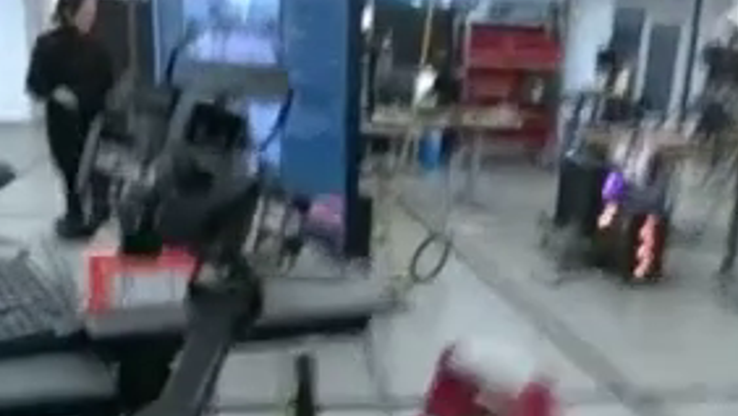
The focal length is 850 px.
1. Which of point (273, 77) and point (715, 330) is at the front, depth-wise?
Point (273, 77)
2. Which of point (624, 333) and point (600, 139) is at the front, depth-wise?
Point (624, 333)
3. Which of point (686, 359) and point (386, 404) is at the front, depth-wise?
Point (386, 404)
4. From where this photo was taken, how far away is point (459, 197)?
5.77 m
5. In the actual world, point (715, 330) is how far from point (273, 77)?
3.84 m
